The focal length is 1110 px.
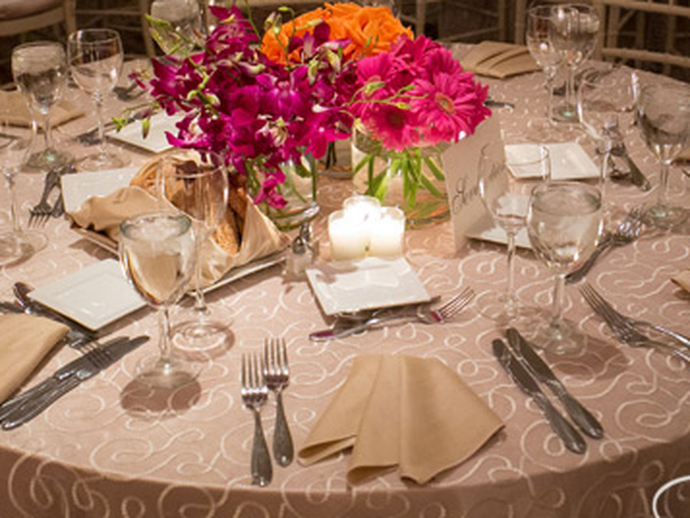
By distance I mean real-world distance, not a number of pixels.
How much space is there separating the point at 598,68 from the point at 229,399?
114cm

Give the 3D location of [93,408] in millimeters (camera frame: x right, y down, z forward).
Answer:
(-287, 171, 1272)

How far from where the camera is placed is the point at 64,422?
1.25 meters

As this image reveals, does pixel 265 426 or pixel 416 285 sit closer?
pixel 265 426

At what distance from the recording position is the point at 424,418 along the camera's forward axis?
124 cm

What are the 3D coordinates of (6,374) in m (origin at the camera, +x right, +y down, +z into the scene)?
(-0.39, 0.13, 1.30)

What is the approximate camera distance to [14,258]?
1.60m

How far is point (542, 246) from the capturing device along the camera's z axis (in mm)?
1326

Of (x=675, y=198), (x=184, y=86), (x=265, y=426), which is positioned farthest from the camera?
(x=675, y=198)

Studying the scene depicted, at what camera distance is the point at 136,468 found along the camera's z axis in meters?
1.18

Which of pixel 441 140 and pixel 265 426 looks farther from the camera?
pixel 441 140

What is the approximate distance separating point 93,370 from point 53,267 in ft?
0.95

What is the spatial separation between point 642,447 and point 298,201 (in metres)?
0.65

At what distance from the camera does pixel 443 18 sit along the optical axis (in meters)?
4.86

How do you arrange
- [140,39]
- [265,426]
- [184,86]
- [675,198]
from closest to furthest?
[265,426] < [184,86] < [675,198] < [140,39]

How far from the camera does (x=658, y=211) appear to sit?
5.52 ft

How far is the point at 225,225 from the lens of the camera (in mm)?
1528

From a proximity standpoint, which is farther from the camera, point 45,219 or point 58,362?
point 45,219

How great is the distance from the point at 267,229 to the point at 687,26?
333 centimetres

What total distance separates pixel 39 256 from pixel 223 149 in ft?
1.12

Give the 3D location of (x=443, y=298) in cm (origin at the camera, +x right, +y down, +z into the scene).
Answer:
(13, 5, 148)

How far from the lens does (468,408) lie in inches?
49.0

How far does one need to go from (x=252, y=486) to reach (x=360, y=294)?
378 mm
